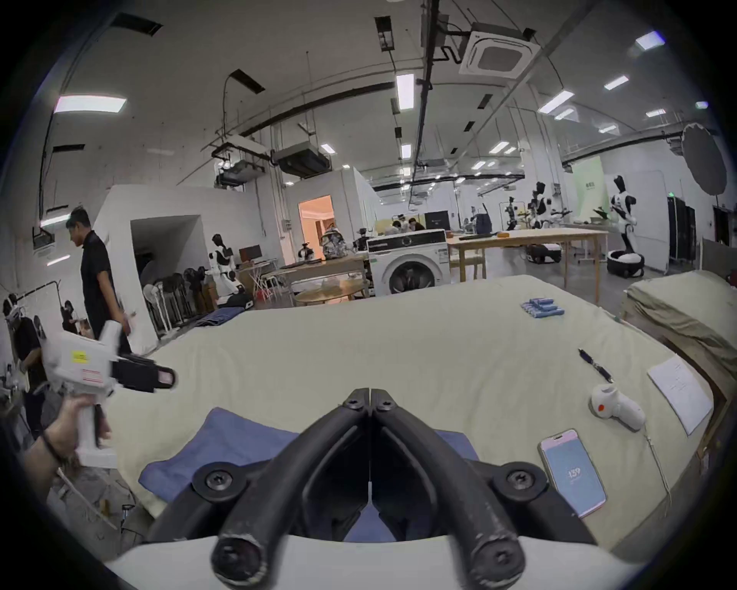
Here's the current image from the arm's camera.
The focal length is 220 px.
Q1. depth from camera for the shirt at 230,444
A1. about 319 millimetres

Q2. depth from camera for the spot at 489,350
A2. about 495 millimetres

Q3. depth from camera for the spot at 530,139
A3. about 4090 millimetres

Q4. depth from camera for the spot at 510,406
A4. about 311 millimetres

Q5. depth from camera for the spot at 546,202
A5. about 2906 millimetres

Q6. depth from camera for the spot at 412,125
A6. about 6981 millimetres

